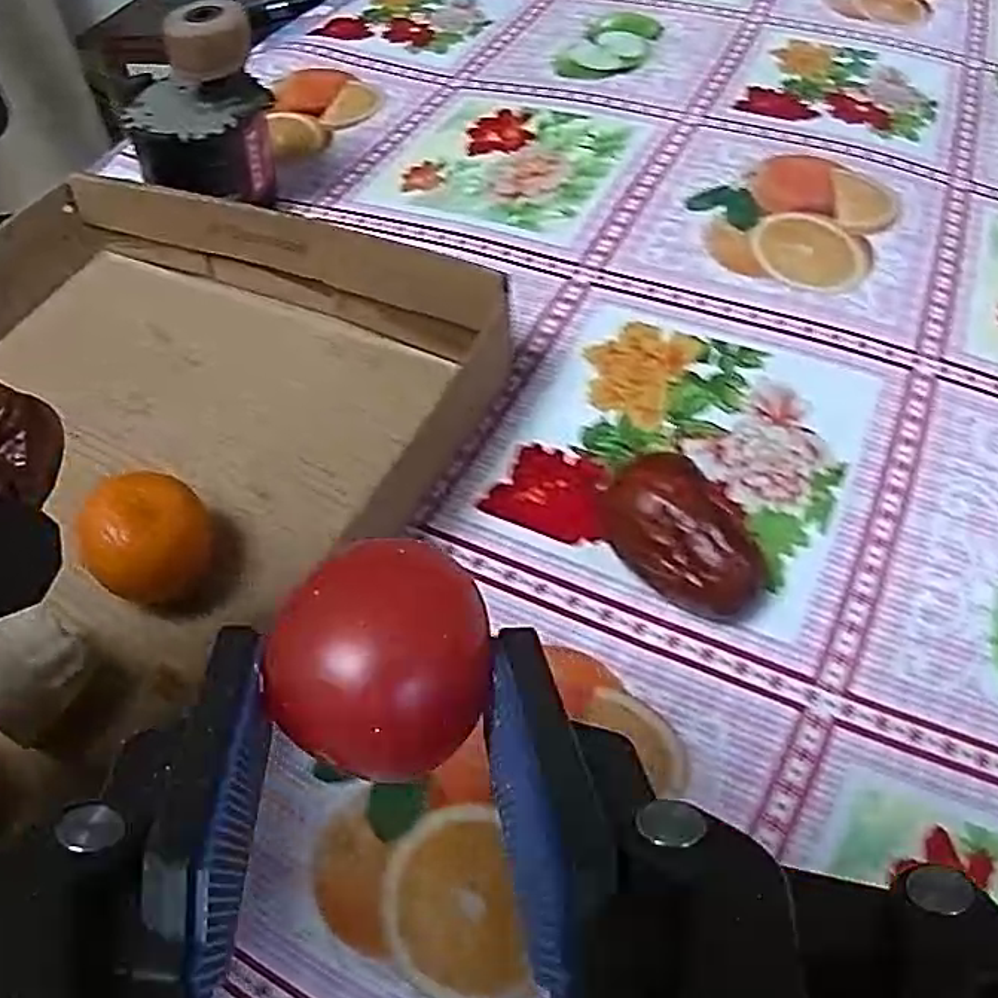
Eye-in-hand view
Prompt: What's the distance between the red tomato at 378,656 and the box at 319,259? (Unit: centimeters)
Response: Estimated: 21.1 centimeters.

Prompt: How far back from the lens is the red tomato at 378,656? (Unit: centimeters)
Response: 10.7 centimeters.

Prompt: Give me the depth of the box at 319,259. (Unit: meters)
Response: Estimated at 0.301 meters.

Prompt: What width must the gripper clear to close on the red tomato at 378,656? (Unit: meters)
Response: Maybe 0.028 meters.

